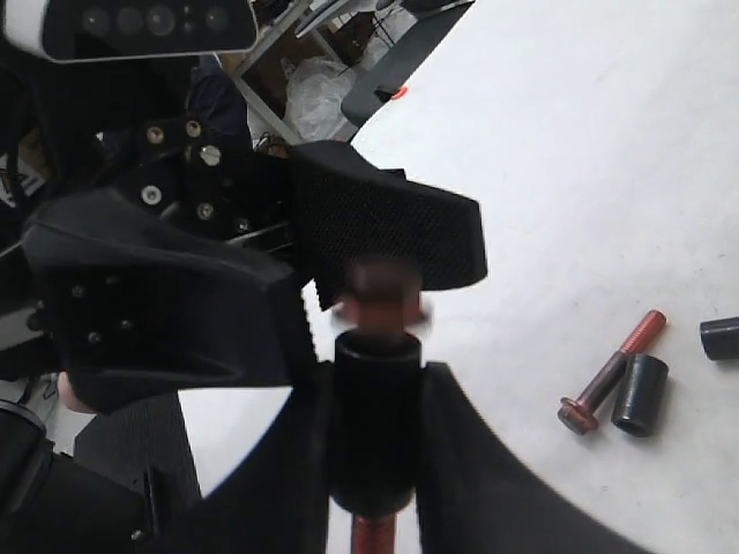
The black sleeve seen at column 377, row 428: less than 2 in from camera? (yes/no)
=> No.
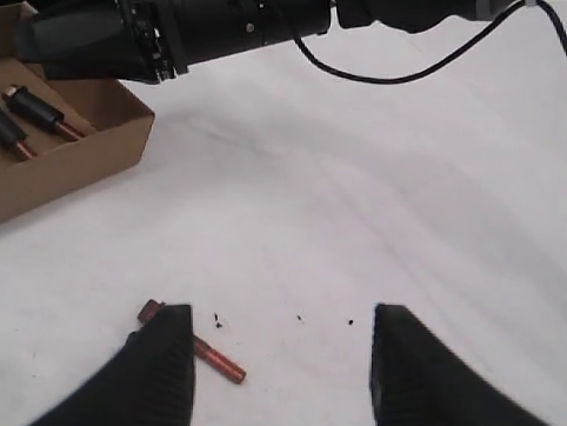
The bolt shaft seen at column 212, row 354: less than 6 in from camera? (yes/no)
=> No.
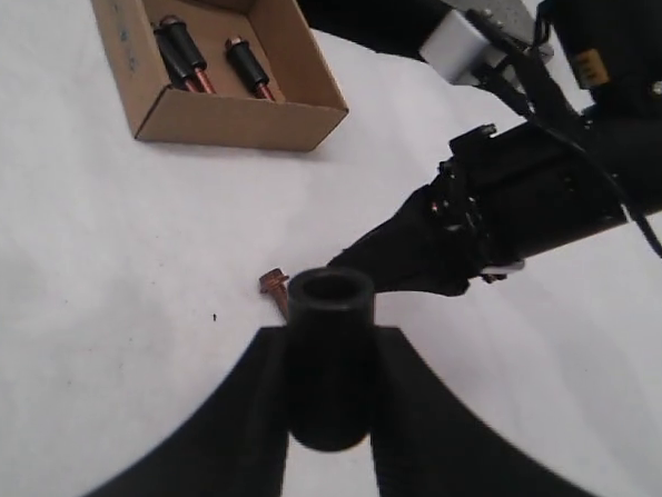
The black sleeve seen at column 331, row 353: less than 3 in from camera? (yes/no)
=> No.
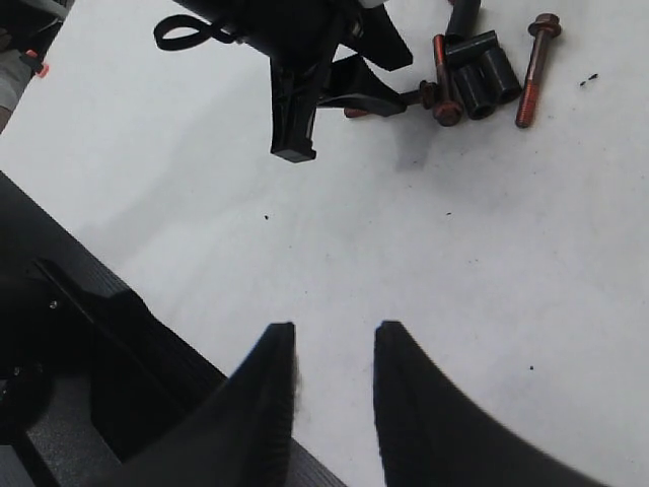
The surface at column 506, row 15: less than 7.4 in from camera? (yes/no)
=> No.
